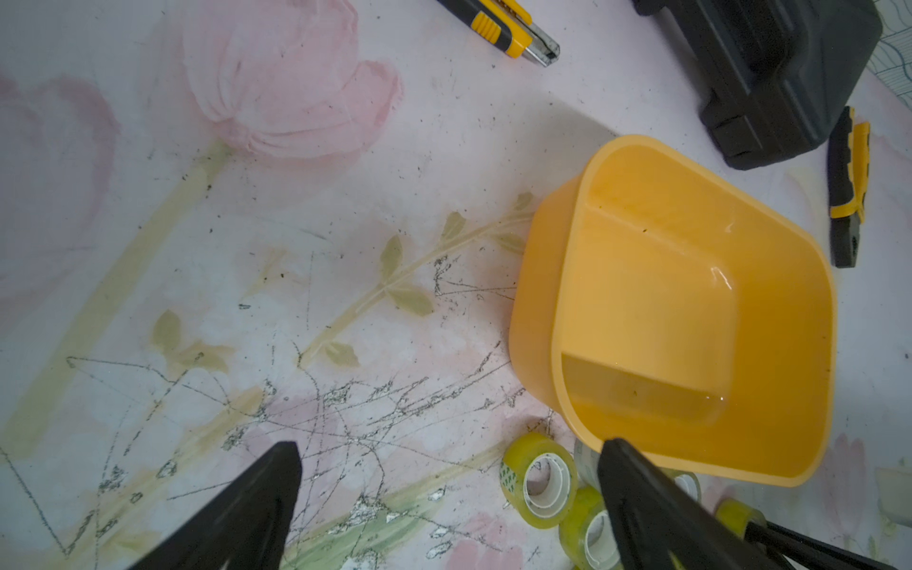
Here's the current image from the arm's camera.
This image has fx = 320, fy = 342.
Distance from the claw tips to the green-printed roll at x=587, y=537 is estimated at 17.6 centimetres.
Laterally, the yellowish roll at x=533, y=452 lies away from the gripper tips by 5.1 centimetres to the right.
The approach depth from the fingertips to the yellowish roll at x=533, y=452 is about 6.9 centimetres.
